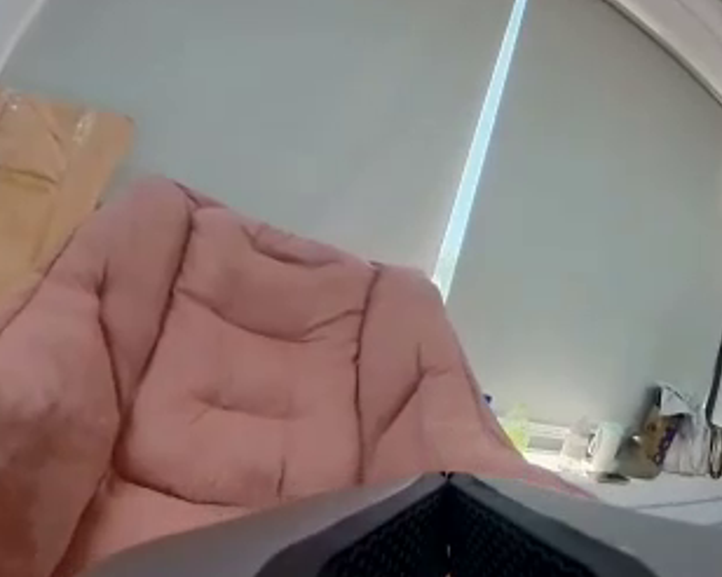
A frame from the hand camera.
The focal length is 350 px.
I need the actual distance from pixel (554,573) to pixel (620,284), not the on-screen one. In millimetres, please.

Approx. 1397 millimetres

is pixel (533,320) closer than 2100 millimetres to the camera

Yes

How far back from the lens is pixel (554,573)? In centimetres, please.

Approx. 5.5 centimetres

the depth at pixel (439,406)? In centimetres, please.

Approx. 46.2 centimetres

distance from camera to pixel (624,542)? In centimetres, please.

Approx. 5.1 centimetres

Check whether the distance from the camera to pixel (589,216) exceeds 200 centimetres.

No

